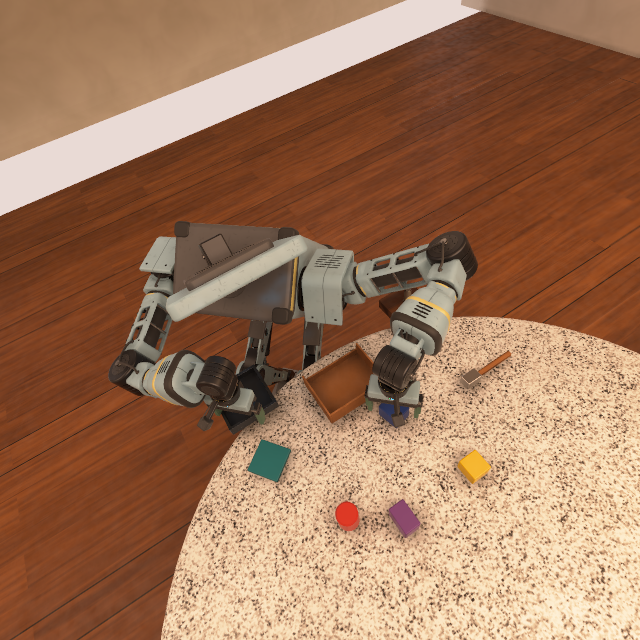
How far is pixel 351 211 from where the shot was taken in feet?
8.964

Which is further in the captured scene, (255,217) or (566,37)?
(566,37)

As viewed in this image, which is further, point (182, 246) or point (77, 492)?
point (77, 492)

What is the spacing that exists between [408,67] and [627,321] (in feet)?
10.087

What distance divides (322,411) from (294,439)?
103mm

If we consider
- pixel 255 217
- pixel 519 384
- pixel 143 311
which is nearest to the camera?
pixel 519 384

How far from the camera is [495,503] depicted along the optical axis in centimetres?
90.8

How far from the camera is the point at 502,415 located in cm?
102.2

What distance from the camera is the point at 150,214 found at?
300.6 centimetres

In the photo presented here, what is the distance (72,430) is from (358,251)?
71.16 inches

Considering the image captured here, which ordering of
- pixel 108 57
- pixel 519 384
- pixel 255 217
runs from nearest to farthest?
pixel 519 384 < pixel 255 217 < pixel 108 57

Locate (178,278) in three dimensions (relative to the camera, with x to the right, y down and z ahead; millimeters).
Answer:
(-384, -113, 1117)

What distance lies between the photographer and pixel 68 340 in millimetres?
2385

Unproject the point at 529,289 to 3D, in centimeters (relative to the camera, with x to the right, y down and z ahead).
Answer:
(110.6, -16.1, 217.2)

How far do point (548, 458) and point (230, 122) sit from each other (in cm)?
366.5

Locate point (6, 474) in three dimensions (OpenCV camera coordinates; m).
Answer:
(-1.476, 0.727, 1.938)

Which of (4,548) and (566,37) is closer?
(4,548)

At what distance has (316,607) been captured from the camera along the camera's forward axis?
2.753 feet

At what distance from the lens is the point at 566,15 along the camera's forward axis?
3.705 m

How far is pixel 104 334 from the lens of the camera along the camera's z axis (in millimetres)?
2376

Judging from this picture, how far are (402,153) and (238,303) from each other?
2440mm

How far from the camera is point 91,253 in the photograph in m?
2.829

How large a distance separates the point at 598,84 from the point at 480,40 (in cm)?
128.7
